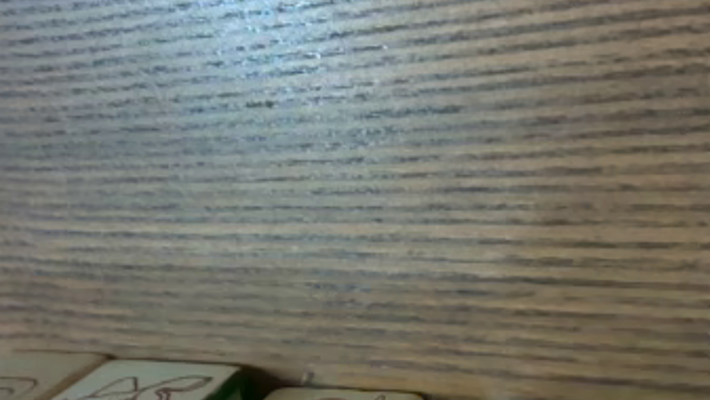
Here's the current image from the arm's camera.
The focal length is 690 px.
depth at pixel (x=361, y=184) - 10 cm
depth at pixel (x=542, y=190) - 9 cm
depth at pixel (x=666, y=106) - 8 cm
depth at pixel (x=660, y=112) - 8 cm
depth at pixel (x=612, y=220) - 9 cm
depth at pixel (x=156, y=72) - 11 cm
